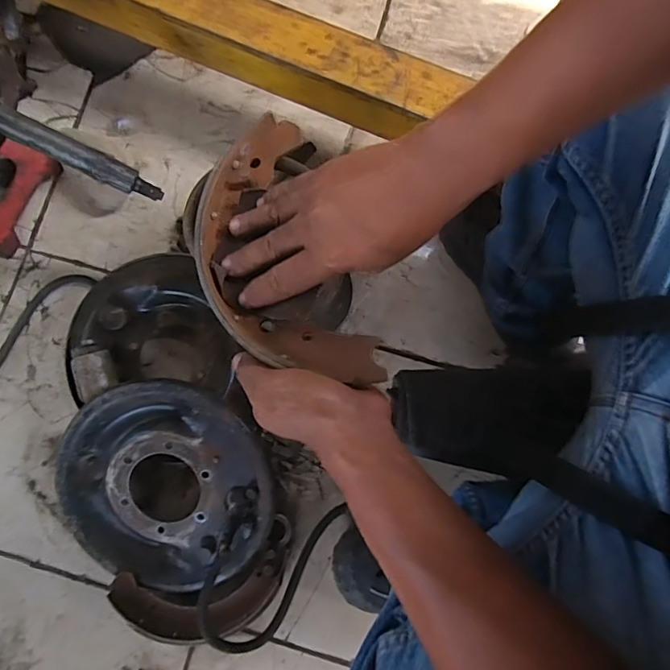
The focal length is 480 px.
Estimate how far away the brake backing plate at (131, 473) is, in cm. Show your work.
Edge pixels: (55, 488), (277, 490)
Actual size ≈ 27.8 cm
Apparent size = sqrt((277 - 55)^2 + (490 - 488)^2) = 222 px
Depth = focal length * actual size / apparent size = 480 * 27.8 / 222 = 60.1 cm
